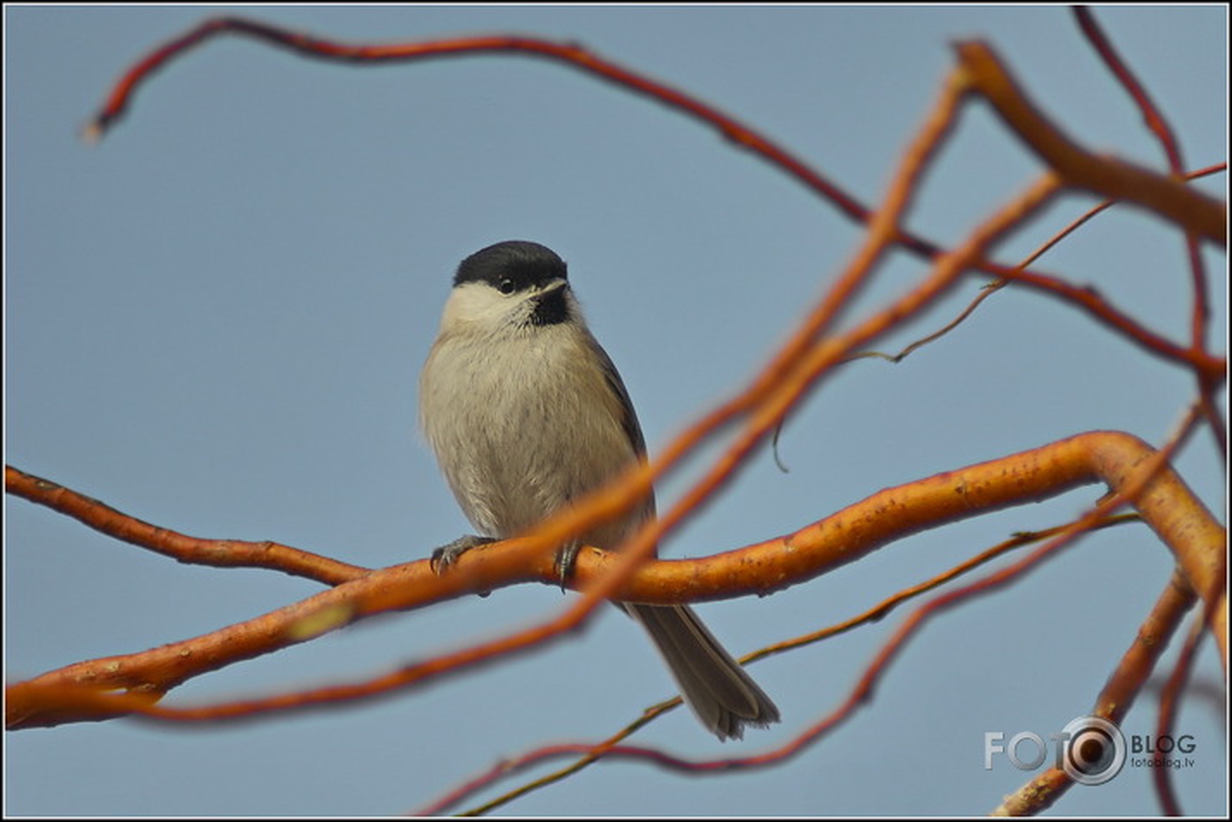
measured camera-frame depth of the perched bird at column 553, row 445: 40.2 cm
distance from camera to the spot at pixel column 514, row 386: 40.4 cm
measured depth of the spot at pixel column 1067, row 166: 18.0 cm
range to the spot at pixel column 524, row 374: 40.6 cm
